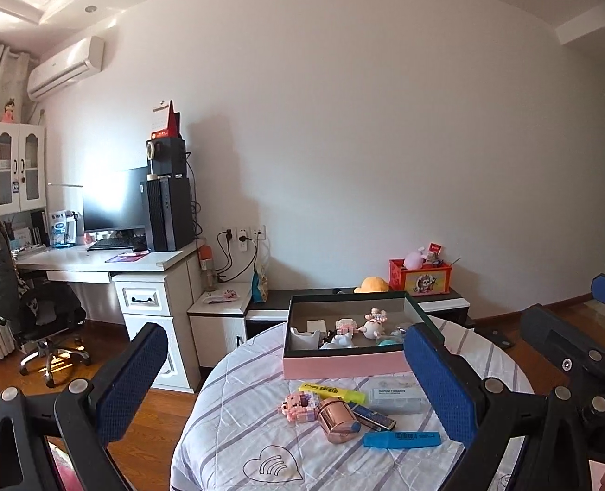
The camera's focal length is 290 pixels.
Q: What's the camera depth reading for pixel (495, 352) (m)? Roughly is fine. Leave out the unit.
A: 0.4
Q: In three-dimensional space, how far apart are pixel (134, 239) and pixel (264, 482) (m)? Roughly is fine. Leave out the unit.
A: 1.6
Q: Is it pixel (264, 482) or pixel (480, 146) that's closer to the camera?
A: pixel (264, 482)
